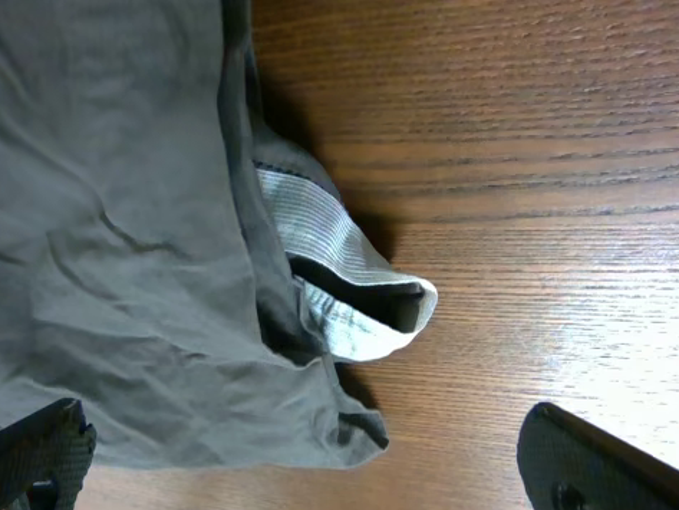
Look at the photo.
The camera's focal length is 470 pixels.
**Question:** Tell me how far into the scene pixel column 404, row 71 sits, measured from the camera. In inches, please. Round it.
**Answer:** Roughly 6 inches from the viewpoint.

**Question:** Tell me how far into the scene pixel column 361, row 69 sits, measured from the camera. In inches, please. Round it.
**Answer:** Roughly 6 inches from the viewpoint.

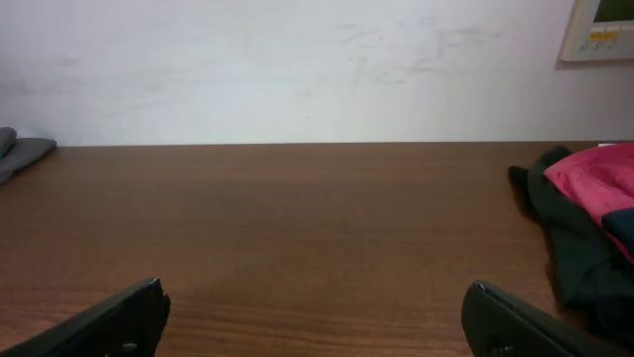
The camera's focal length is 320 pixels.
**Question:** Tell me how far into the scene pixel column 491, row 325 sits, measured from the camera. In inches, please. Round it.
**Answer:** Roughly 3 inches from the viewpoint.

**Question:** Tell me how far into the scene pixel column 134, row 179 sits, measured from the camera. In inches, please. Round it.
**Answer:** Roughly 21 inches from the viewpoint.

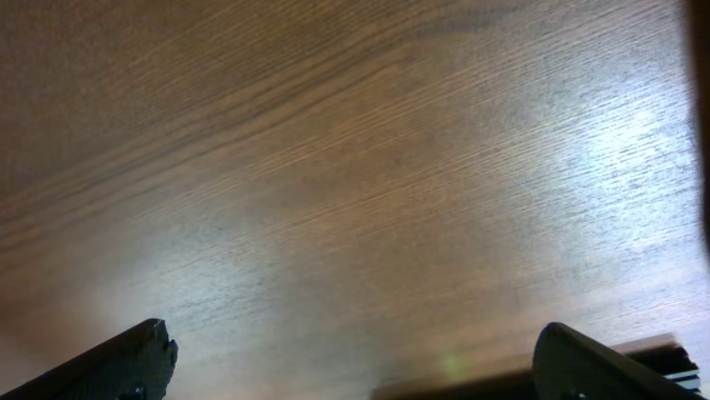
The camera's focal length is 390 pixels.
**Question:** Tell me how far into the scene pixel column 311, row 352 sits, measured from the camera. In inches, please. Round it.
**Answer:** Roughly 14 inches from the viewpoint.

**Question:** Tell me how far into the scene pixel column 549, row 396 sits, measured from the camera. In inches, please. Round it.
**Answer:** Roughly 4 inches from the viewpoint.

